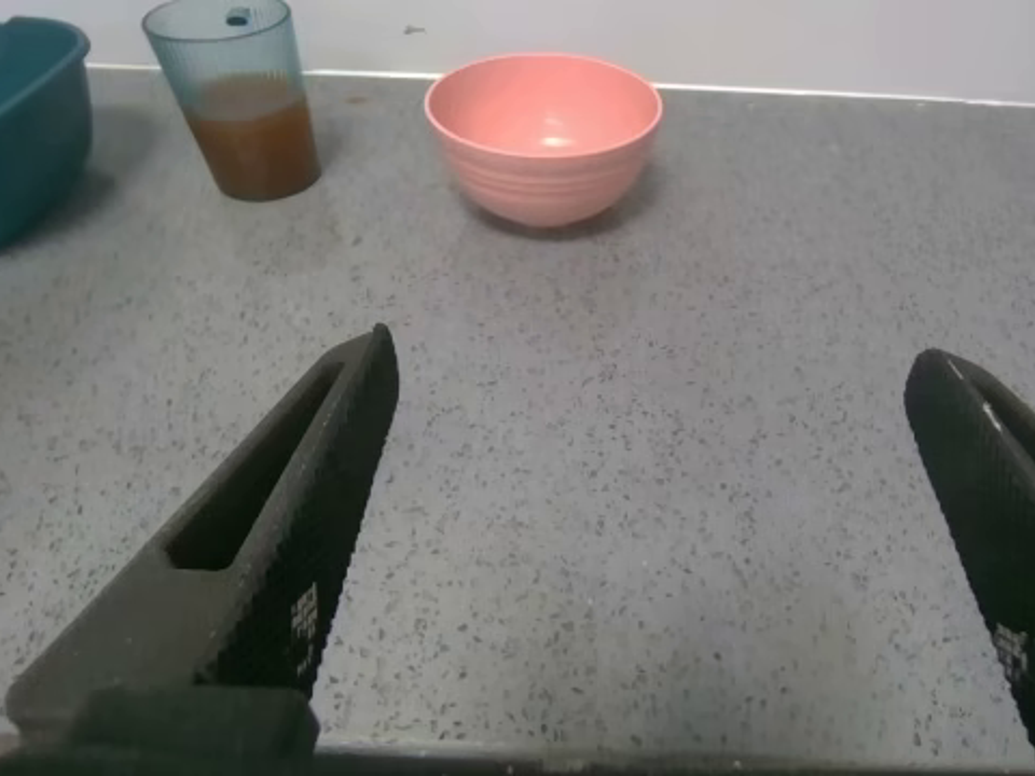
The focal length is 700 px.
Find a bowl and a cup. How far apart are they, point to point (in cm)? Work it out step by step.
Bowl: at (544, 132), depth: about 50.4 cm
Cup: at (233, 95), depth: about 42.2 cm
Gap across the image: about 18.3 cm
Depth gap = 50.4 - 42.2 = 8.2 cm
Total distance = sqrt(gap across the image^2 + depth gap^2) = sqrt(18.3^2 + 8.2^2) = 20.1 cm
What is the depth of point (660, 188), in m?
0.504
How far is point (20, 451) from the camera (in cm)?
32.7
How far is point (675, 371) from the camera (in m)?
0.376
